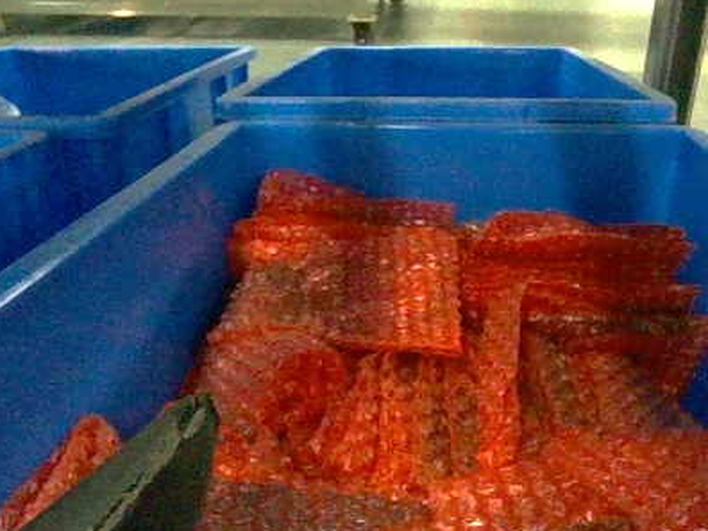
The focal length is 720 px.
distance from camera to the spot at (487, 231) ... 437 millimetres
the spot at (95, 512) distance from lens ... 77 millimetres
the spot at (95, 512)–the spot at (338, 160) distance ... 468 millimetres
